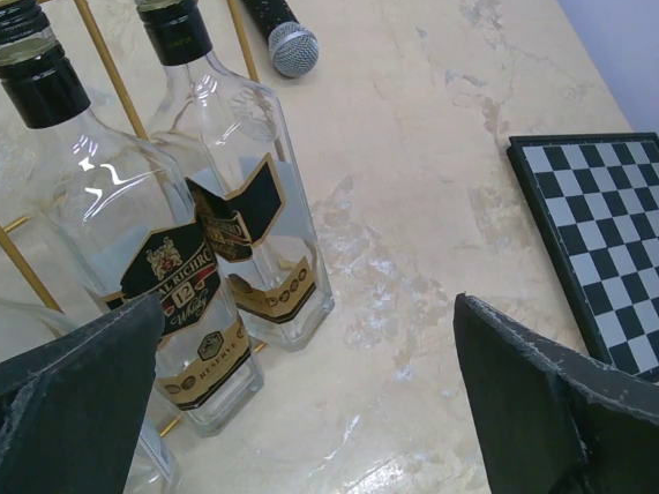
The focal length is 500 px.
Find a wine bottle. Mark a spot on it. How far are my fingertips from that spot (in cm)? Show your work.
Where the fingertips would meet: at (307, 303), depth ~ 14.8 cm
Wine bottle: at (111, 199), depth ~ 22.9 cm
Forward = object depth - fingertip depth = 22.9 - 14.8 = 8.1 cm
Right of the fingertips ~ -9.5 cm
Down from the fingertips ~ -3.5 cm
Straight-line distance = sqrt(forward**2 + right**2 + down**2) = sqrt(8.1**2 + (-9.5)**2 + (-3.5)**2) = 13.0 cm
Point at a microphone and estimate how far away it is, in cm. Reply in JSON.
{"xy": [294, 49], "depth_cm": 49.2}
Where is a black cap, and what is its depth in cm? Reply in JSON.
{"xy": [1, 14], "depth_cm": 18.9}
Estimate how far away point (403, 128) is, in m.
0.568
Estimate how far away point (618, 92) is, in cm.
80.4
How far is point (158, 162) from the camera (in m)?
0.249
